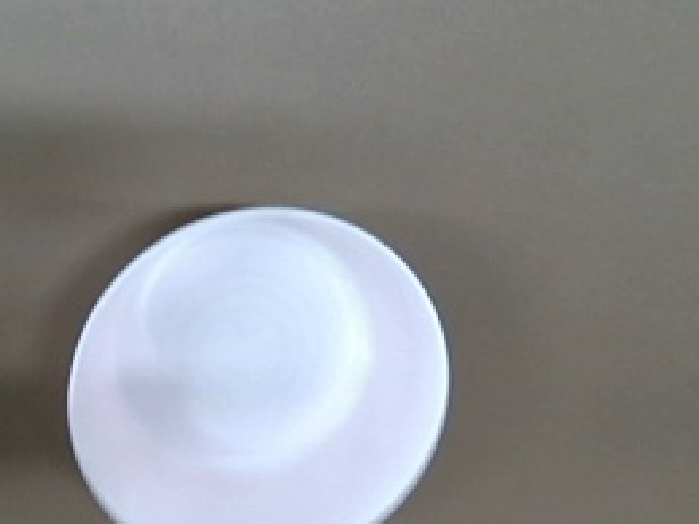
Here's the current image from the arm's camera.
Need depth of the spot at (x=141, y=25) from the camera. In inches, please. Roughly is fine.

about 13 in

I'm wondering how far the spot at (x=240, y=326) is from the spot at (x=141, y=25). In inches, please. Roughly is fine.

about 4 in

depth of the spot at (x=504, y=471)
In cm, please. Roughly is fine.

about 40 cm

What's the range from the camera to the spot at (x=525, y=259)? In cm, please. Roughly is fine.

about 38 cm

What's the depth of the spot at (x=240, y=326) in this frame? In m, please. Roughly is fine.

about 0.35 m

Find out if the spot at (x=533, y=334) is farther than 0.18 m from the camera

yes

